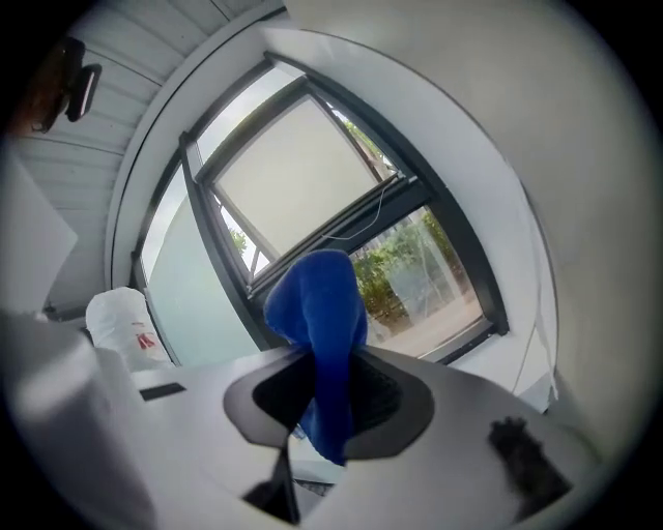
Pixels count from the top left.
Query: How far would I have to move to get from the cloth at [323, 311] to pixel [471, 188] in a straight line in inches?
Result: Approx. 20.0 in.
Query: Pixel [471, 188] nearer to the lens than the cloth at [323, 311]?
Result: Nope.
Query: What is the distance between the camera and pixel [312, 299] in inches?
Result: Approx. 3.8 in.
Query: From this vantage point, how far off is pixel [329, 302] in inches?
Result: Approx. 3.7 in.
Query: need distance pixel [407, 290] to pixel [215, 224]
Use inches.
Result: Approx. 39.5 in.
